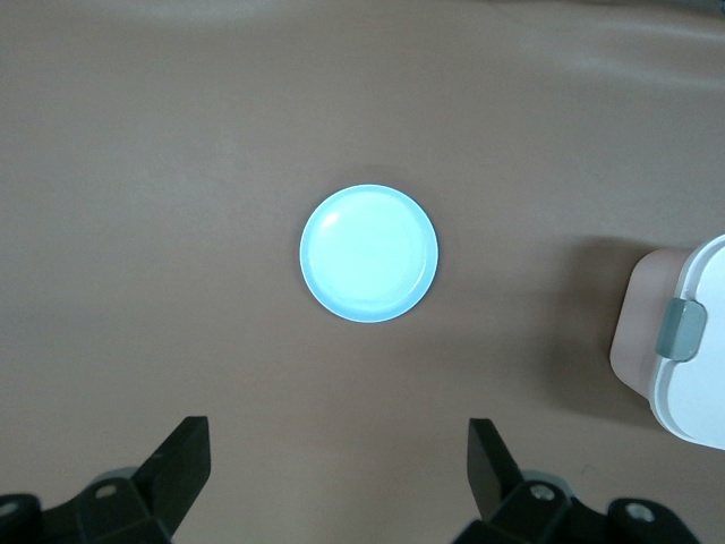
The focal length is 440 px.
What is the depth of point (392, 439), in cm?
63.6
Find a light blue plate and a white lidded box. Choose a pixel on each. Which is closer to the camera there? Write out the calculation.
Light blue plate: pixel (368, 253), depth ≈ 60.5 cm
White lidded box: pixel (691, 363), depth ≈ 46.7 cm
Compare the depths: 46.7 < 60.5
Closer: white lidded box
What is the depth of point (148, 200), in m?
0.60
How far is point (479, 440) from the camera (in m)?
0.14
